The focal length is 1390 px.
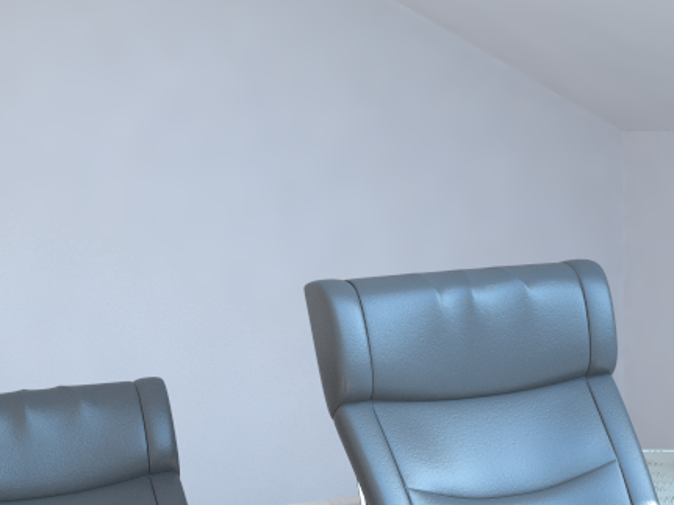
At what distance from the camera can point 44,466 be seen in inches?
137

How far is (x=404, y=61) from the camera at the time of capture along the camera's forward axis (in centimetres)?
569

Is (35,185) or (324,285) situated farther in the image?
(35,185)

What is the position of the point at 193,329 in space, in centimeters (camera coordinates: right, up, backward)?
(-57, -30, -548)

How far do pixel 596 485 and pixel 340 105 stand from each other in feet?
9.07

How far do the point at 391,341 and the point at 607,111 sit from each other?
2.98 metres

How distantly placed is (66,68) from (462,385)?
2.59 metres

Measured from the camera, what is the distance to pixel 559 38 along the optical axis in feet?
16.9

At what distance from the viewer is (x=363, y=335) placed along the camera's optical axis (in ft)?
10.3

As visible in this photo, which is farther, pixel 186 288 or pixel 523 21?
pixel 186 288

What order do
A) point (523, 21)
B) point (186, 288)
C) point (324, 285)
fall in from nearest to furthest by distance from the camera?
point (324, 285) < point (523, 21) < point (186, 288)

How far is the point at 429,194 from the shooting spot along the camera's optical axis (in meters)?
5.77

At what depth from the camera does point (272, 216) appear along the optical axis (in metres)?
5.55

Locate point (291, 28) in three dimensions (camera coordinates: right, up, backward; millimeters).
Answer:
(-175, 865, -5520)

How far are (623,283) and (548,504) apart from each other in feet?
10.3

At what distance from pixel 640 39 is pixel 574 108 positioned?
1.23 meters

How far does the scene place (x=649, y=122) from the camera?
5.71m

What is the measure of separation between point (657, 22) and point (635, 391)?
2.09 m

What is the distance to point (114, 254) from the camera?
5.36 metres

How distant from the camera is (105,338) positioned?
5369 mm

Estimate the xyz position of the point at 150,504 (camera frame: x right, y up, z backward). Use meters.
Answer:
(-0.47, -0.63, -3.46)

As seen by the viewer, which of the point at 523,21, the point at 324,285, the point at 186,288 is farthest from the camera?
the point at 186,288
